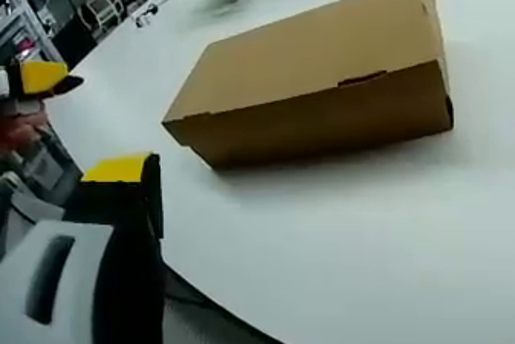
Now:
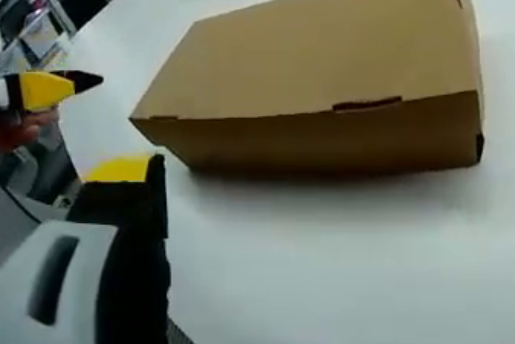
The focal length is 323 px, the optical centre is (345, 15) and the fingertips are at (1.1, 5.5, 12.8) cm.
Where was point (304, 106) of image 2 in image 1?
[313, 88]
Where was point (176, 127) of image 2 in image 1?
[203, 124]
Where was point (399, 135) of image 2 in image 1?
[386, 106]
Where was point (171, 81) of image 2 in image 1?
[196, 88]
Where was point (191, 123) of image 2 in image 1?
[220, 116]
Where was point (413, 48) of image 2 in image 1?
[393, 42]
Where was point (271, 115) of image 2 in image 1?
[286, 98]
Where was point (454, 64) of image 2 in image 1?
[424, 49]
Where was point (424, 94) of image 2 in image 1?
[402, 66]
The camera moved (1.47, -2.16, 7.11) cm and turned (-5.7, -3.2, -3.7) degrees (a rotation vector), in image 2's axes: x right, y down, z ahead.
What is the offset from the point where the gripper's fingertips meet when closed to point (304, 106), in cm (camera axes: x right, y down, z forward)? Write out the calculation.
Same point in image 1: (313, 88)
Lens distortion: small
With the camera's turn undone = (313, 88) rotated by (5.7, 3.2, 3.7) degrees = (328, 53)
Disparity in y = 53 - 106 = -53 px
Pixels from centre = 53 - 15 = 38 px
Depth = (focal length * move down - pixels from centre * move ahead) / disparity = (323 * (-2.16) - 38 * 7.11) / (-53) = (-697.68 - 270.18) / (-53) = -967.86 / (-53) = 18.3 cm
Right of the camera: about -2.4 cm
Down from the camera: about 5.3 cm
From the fingertips = (right, down, depth) - fingertips = (-2.4, 5.3, 18.3) - (1.1, 5.5, 12.8) = (-3.5, -0.2, 5.5) cm
If I closed now, would that point be between the fingertips? no
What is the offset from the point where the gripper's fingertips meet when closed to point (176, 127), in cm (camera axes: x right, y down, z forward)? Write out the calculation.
Same point in image 1: (203, 124)
Lens distortion: too large to triangulate
Depth: about 22.9 cm
Right of the camera: about -14.0 cm
Down from the camera: about 9.2 cm
From the fingertips = (right, down, depth) - fingertips = (-14.0, 9.2, 22.9) - (1.1, 5.5, 12.8) = (-15.1, 3.7, 10.1) cm
If I closed now, would that point be between the fingertips? no
